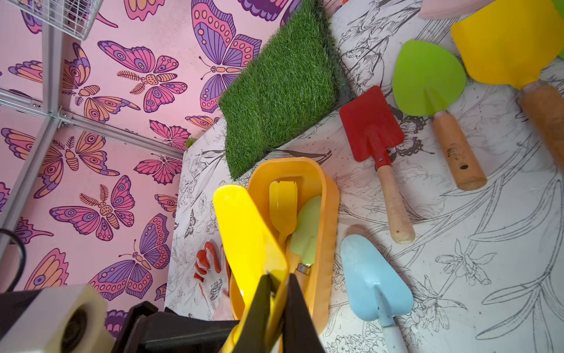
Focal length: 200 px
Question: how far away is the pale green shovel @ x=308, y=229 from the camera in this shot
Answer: Somewhere near 12.5in.

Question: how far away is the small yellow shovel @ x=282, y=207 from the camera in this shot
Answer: Somewhere near 13.9in.

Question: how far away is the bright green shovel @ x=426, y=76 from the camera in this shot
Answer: Somewhere near 9.8in.

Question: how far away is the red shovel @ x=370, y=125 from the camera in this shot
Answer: Somewhere near 11.1in.

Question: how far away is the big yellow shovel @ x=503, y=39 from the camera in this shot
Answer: Somewhere near 8.0in.

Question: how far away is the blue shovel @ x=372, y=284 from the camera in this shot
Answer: Somewhere near 9.6in.

